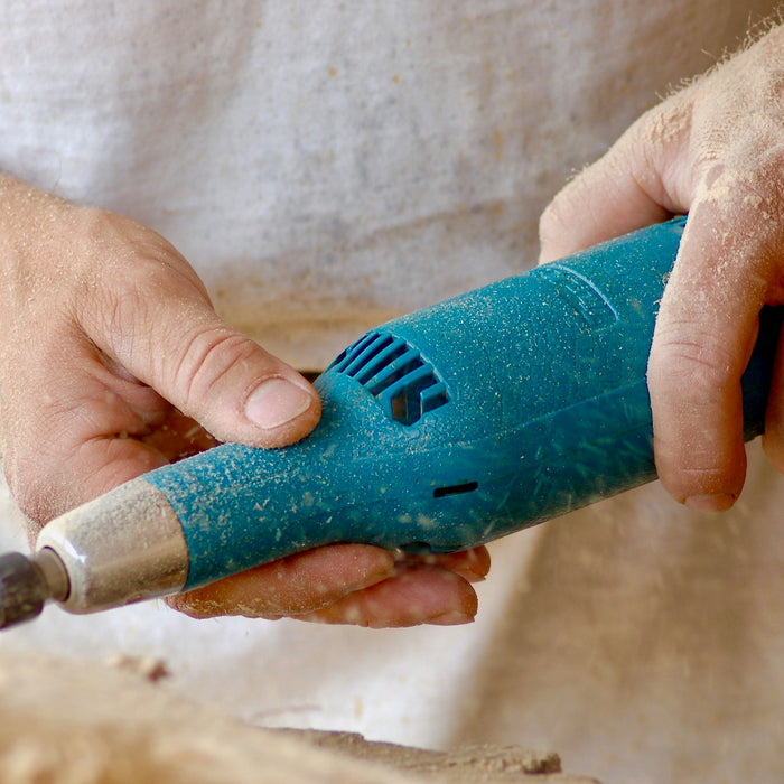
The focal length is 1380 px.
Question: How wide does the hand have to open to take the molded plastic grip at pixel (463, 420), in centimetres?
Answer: ~6.2 cm

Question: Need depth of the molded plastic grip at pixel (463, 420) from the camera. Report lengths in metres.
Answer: ~0.354 m

